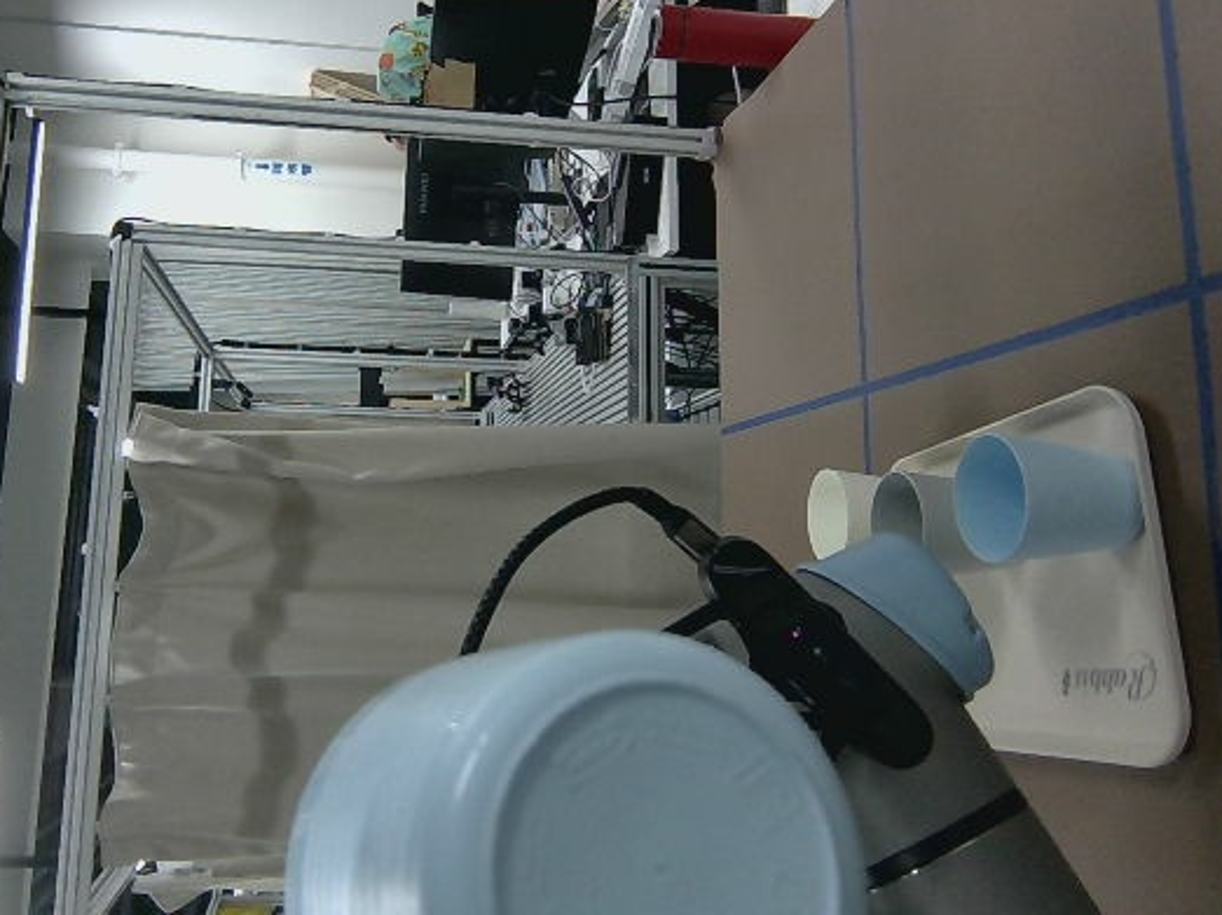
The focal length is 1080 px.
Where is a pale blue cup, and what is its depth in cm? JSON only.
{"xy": [1035, 499], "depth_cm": 61.2}
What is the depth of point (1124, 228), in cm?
65.9
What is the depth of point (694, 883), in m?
0.262
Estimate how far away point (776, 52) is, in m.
1.300
